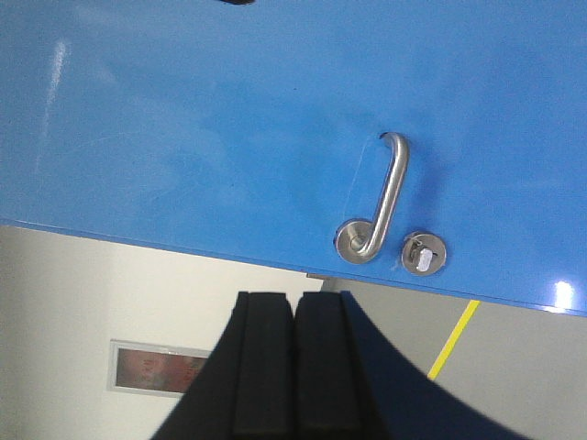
Please tell me the depth of the spot at <356, 249> as seen from the camera. Use inches. Digits only.
Answer: 18.7
Quick one: depth of the spot at <531, 34>? Use inches. Digits only.
Answer: 17.1
In this picture, how far from the camera is the spot at <21, 134>? Use inches. Digits only.
Answer: 17.3
Is the spot at <492, 287> at a shallower depth than the spot at <114, 153>?
Answer: no
Taking depth into account, what's the distance between the spot at <492, 287> and the spot at <531, 34>? Use inches. Digits only.
Answer: 10.8
Quick check: how far is the spot at <21, 134> from the spot at <114, 153>? Use inches. Digits only.
Answer: 3.4
What's the camera depth reading for the spot at <208, 173>? Use inches. Digits only.
Answer: 18.2
